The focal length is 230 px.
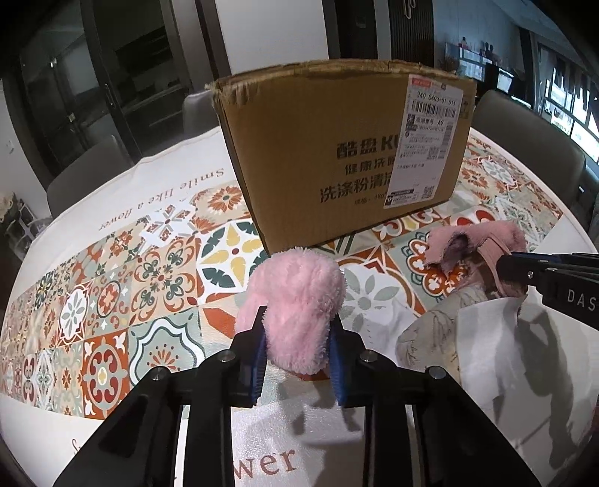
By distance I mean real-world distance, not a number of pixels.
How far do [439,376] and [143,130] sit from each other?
359.6 centimetres

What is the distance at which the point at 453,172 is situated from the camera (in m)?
0.199

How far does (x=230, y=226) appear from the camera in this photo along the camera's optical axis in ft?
0.829

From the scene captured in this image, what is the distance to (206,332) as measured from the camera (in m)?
0.176

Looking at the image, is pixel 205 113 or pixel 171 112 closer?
pixel 205 113

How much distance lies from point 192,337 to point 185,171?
318 millimetres

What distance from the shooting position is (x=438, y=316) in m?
0.128

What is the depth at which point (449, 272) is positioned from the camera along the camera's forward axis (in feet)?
0.586

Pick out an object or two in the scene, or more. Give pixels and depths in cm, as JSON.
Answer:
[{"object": "cardboard box", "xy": [337, 149], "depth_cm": 14.4}, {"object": "patterned tablecloth", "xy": [112, 292], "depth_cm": 21.5}]

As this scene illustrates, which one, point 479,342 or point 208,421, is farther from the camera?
point 479,342

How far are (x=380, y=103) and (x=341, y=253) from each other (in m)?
0.134

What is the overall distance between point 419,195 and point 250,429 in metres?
0.255

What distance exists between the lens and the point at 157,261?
0.777 ft

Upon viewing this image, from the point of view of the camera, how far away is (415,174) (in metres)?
0.183

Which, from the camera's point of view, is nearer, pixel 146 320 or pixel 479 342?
pixel 479 342

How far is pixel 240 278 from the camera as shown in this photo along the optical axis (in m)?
0.207

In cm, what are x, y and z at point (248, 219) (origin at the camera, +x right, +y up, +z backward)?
(-5.5, 4.0, -25.6)

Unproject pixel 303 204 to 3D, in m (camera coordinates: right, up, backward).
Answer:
(0.005, 0.038, -0.171)
